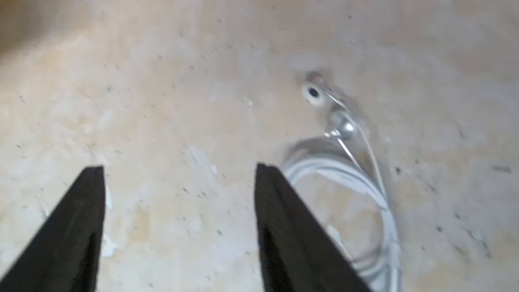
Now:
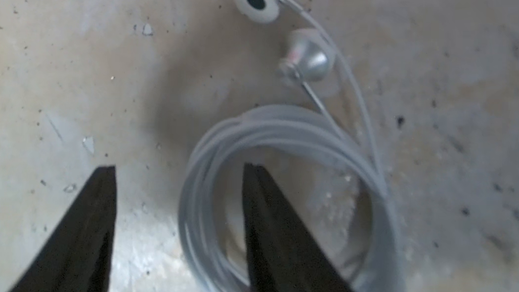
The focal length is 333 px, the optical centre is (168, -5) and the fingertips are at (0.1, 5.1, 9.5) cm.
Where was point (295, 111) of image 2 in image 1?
[335, 157]
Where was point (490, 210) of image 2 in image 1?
[454, 229]
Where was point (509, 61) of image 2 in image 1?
[458, 141]
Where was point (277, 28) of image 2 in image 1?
[324, 109]
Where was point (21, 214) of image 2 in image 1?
[169, 208]
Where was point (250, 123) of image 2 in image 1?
[310, 162]
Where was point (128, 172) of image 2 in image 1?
[237, 187]
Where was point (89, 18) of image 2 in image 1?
[216, 94]
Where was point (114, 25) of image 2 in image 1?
[231, 99]
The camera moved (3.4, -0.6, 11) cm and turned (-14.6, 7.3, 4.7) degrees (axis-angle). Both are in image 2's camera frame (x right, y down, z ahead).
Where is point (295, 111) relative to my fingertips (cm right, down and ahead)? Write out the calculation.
Match in image 1: (335, 157)
Lens distortion: small, but non-square pixels can throw off triangulation
Depth ≈ 10.6 cm
Right of the camera ≈ 4.0 cm
Down from the camera ≈ 3.5 cm
Offset = (right, down, depth) - fingertips = (4.0, 3.5, 10.6) - (0.1, 5.1, 9.5) = (3.9, -1.6, 1.1) cm
Between the fingers? no
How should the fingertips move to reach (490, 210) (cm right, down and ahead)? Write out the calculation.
Match in image 1: (454, 229)
Lens distortion: small
With the camera's turn undone = (454, 229) rotated by (14.6, -7.3, -4.7) degrees = (372, 89)
Disparity in y = 89 - 210 = -121 px
Pixels from centre = 89 - (-5) = 94 px
Depth = (focal length * move down - pixels from centre * move ahead) / disparity = (333 * (-0.6) - 94 * 11) / (-121) = (-199.8 - 1034) / (-121) = -1233.8 / (-121) = 10.2 cm
Right of the camera ≈ 9.9 cm
Down from the camera ≈ 6.2 cm
Offset = (right, down, depth) - fingertips = (9.9, 6.2, 10.2) - (0.1, 5.1, 9.5) = (9.8, 1.1, 0.7) cm
Between the fingers? no
